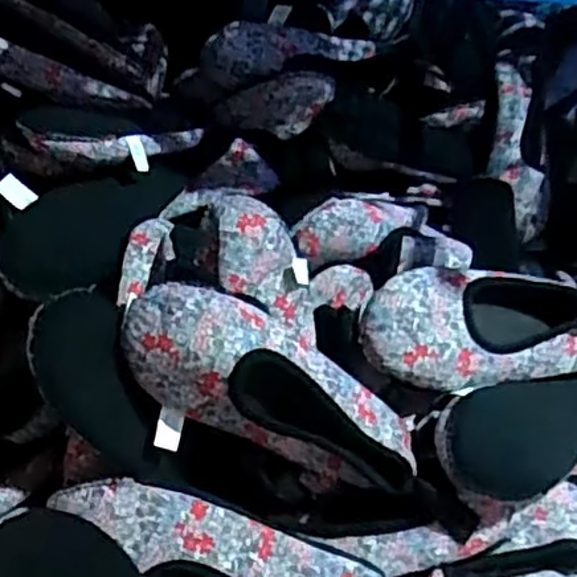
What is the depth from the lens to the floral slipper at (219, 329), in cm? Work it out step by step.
Edges: (126, 307), (414, 467)
Real size parallel to the image plane ≈ 25.1 cm
Apparent size = √((414 − 126)² + (467 − 307)²) = 329 px
Focal length ≈ 790 px
Distance = focal length × real size / apparent size = 790 × 25.1 / 329 = 60.3 cm
